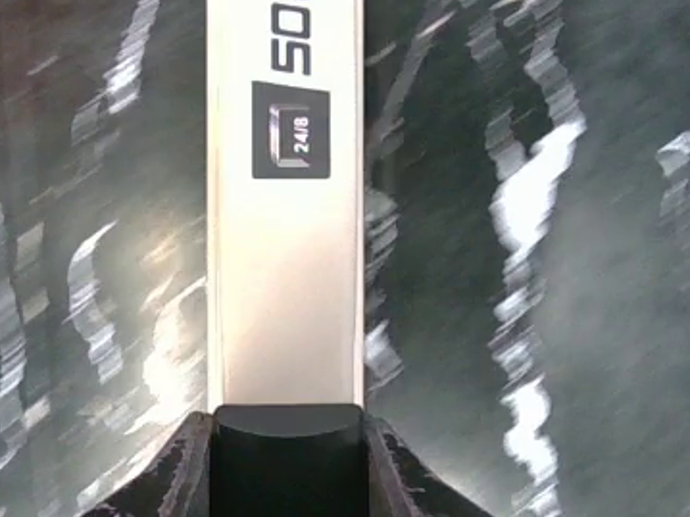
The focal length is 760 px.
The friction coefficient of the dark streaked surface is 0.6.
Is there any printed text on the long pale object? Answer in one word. Yes
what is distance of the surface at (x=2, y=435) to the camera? 206 millimeters
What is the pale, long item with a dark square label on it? A stapler refill box, possibly; a long pale box-like strip
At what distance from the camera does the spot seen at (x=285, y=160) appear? 139 millimeters
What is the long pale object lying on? It is lying on a dark, marble-like surface with white streaks.
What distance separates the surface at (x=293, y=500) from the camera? 129 millimeters
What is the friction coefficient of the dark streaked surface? The friction coefficient of the dark streaked surface is 0.6.
